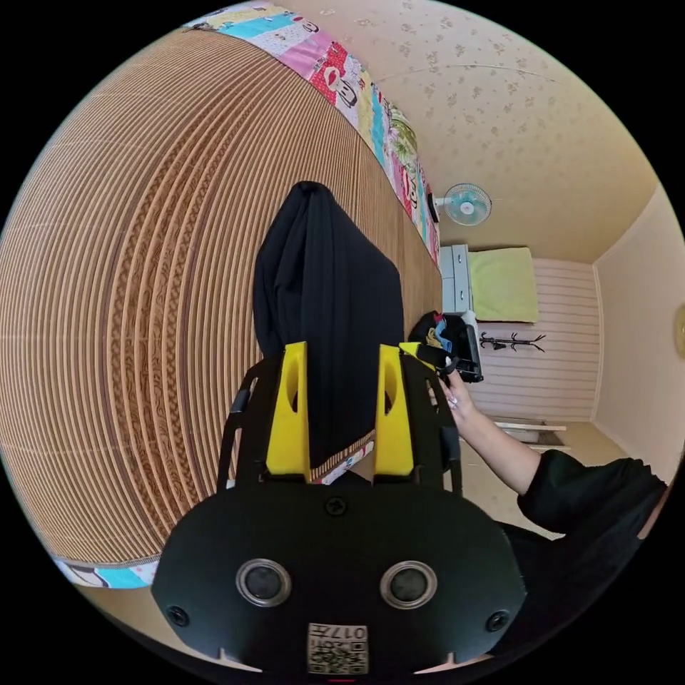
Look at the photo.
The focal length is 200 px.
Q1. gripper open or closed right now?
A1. Open

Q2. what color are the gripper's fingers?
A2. Yellow

Q3. is the point at column 458, row 265 closer than 170 centimetres to the camera
(Y/N)
A3. N

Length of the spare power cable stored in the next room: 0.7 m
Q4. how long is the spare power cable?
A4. 0.7 m

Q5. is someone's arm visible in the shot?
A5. Yes, an arm is visible on the right side.

Q6. does the point at column 505, row 214 sit closer to the lens than the point at column 499, row 382 does
(Y/N)
A6. Y

